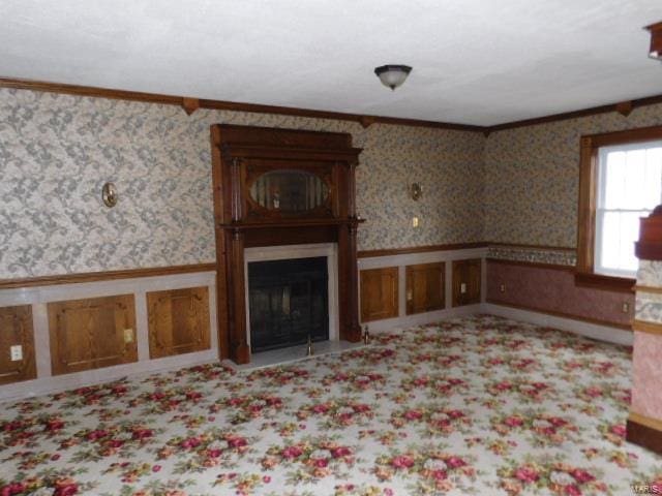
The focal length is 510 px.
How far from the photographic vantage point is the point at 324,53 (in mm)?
3295

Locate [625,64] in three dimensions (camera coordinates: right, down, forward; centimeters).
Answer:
(214, -134, 369)

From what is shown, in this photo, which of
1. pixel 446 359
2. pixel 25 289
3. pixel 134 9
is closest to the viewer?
pixel 134 9

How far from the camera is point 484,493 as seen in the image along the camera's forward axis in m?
2.61

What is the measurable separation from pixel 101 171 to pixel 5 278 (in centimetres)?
112

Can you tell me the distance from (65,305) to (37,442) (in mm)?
1250

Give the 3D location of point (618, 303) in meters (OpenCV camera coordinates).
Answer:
(2.99, 0.58, 5.29)

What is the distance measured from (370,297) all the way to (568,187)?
2553mm

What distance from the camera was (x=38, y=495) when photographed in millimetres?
2676

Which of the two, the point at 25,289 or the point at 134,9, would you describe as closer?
the point at 134,9

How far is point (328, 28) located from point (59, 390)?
3.54 meters

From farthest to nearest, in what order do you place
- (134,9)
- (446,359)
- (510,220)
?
(510,220) → (446,359) → (134,9)

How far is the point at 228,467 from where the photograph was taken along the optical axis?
2922 millimetres

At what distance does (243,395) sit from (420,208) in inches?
128

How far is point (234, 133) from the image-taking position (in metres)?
4.80

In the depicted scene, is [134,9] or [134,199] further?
[134,199]

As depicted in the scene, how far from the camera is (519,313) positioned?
20.9 ft

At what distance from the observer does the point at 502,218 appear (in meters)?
6.60

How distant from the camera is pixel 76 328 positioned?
4.26 m

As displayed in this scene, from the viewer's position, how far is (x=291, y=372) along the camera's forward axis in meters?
4.58

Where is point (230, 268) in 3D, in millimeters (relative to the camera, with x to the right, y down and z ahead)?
(-959, 192, 4828)

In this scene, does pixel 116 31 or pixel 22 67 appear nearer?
pixel 116 31

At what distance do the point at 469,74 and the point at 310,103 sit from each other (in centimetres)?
162
